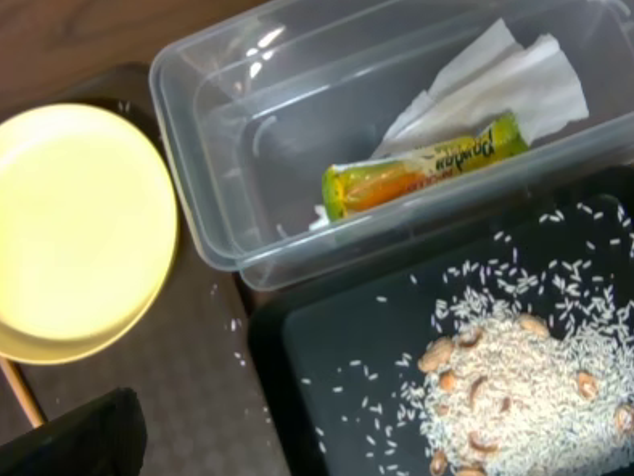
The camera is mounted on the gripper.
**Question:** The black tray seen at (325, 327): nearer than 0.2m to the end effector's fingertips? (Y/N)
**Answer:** N.

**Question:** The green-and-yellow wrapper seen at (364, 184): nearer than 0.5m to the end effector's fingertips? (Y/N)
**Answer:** Y.

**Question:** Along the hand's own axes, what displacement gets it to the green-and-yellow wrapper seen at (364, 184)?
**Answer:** 0.021m to the left, 0.030m down and 0.243m forward.

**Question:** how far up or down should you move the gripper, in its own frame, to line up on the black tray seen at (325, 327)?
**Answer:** 0.127m down.

